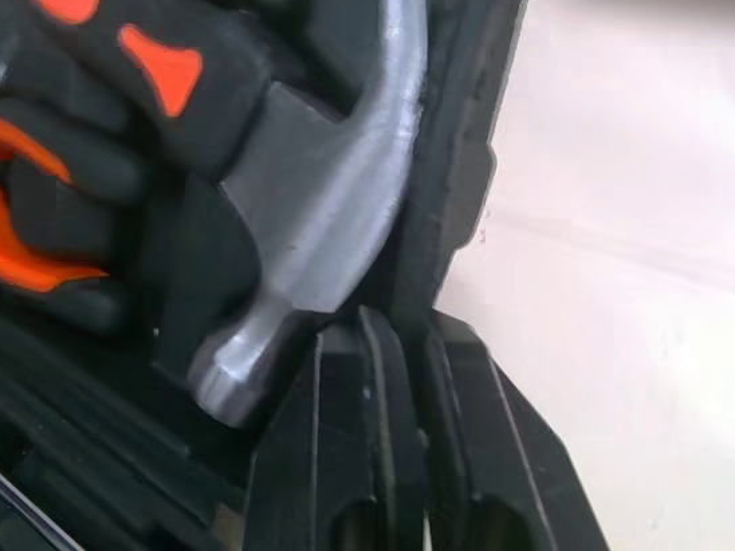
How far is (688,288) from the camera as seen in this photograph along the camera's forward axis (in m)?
0.131

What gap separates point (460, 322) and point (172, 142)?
0.214 feet

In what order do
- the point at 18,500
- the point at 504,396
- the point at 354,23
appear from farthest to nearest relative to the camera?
the point at 18,500 → the point at 354,23 → the point at 504,396

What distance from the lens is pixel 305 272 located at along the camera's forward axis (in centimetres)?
9.1

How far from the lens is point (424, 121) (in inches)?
3.32

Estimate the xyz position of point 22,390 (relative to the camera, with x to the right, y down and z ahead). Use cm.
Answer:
(-8.0, 2.7, 11.9)

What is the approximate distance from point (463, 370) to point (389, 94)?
4.4 centimetres

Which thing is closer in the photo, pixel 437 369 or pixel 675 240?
pixel 437 369

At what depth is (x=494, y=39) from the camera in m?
0.081

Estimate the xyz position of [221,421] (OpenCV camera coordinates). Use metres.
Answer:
(-0.029, 0.029, 0.102)

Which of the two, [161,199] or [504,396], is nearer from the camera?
[504,396]

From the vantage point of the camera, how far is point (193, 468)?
0.331 ft

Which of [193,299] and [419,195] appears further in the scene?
[193,299]

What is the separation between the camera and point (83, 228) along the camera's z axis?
0.116 meters

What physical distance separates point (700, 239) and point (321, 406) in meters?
0.122

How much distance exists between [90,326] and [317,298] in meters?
0.062

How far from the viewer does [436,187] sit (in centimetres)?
8.4

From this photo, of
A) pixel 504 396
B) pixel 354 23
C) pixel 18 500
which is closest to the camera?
pixel 504 396

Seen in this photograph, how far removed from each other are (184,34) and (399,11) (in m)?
0.042

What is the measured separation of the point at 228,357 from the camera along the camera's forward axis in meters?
0.097

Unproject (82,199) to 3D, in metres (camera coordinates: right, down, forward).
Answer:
(-0.062, -0.017, 0.113)

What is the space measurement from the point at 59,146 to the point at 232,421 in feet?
0.227

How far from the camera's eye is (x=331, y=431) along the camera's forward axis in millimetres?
64
